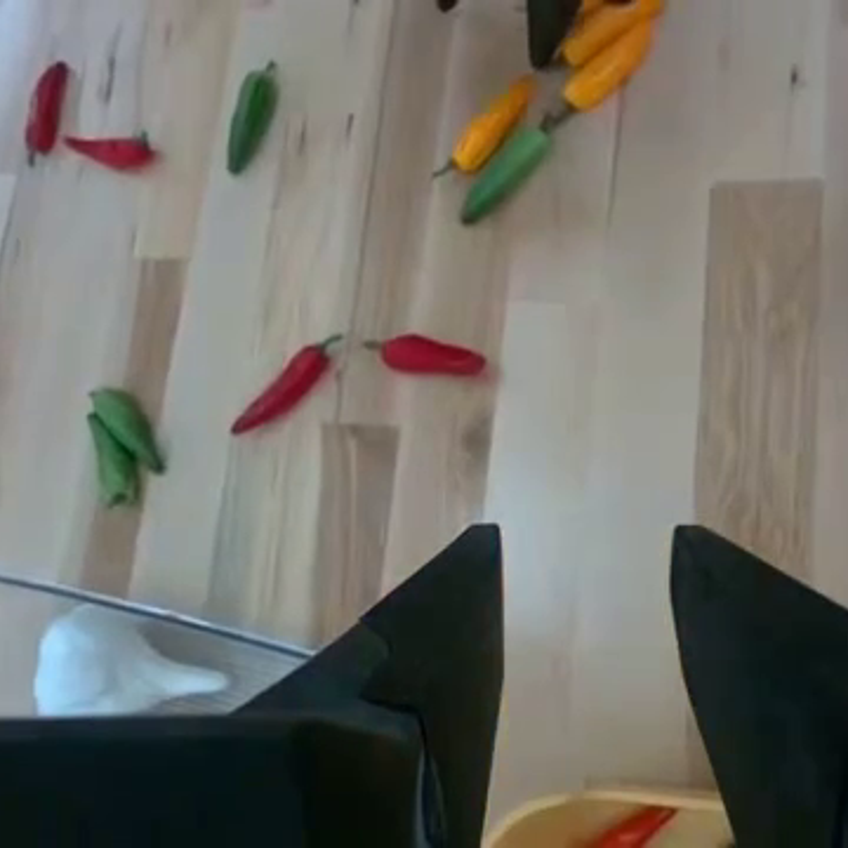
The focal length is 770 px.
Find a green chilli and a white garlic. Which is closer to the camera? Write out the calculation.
Green chilli: pixel (517, 161), depth ~ 34.8 cm
White garlic: pixel (102, 674), depth ~ 30.7 cm
Depths: 30.7 < 34.8
Answer: white garlic
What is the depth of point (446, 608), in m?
0.079
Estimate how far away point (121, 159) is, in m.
0.414
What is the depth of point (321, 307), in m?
0.370
